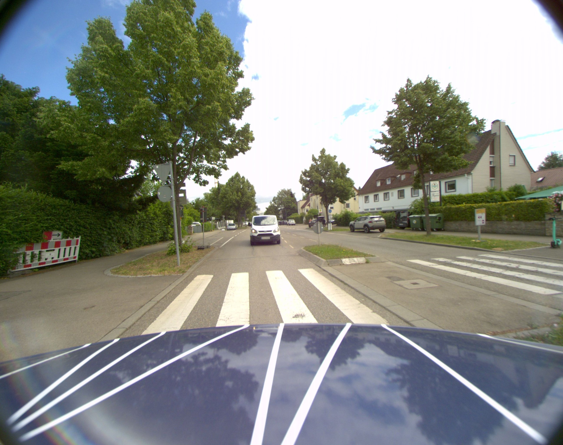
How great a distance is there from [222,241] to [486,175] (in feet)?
103

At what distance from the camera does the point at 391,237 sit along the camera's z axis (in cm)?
1439

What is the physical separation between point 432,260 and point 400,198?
2999 centimetres

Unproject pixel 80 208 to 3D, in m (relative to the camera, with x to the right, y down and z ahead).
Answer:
(-8.56, -0.67, 8.37)

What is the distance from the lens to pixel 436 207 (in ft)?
56.4

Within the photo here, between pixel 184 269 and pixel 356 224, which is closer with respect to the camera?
pixel 184 269

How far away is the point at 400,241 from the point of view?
12508 millimetres

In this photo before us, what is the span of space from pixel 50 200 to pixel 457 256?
16257mm

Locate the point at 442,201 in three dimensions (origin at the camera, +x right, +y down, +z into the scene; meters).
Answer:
(13.53, -1.98, 16.75)

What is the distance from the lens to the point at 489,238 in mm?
11384

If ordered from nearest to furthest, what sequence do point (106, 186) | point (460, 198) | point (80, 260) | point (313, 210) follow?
1. point (80, 260)
2. point (106, 186)
3. point (460, 198)
4. point (313, 210)

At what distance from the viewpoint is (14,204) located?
604 centimetres

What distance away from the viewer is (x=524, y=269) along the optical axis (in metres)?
5.73

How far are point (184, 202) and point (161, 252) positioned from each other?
125 inches

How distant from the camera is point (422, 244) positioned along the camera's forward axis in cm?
1095

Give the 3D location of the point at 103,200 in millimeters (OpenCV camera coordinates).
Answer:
(-8607, -1174, 9505)

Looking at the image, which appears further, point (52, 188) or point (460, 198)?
point (460, 198)

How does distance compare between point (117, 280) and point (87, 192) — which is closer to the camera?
point (117, 280)

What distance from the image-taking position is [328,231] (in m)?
23.8

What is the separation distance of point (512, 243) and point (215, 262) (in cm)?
1378

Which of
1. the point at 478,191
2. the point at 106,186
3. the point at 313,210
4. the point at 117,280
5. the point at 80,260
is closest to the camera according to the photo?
the point at 117,280

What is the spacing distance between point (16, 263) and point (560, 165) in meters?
78.7

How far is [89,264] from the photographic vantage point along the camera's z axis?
8.39m
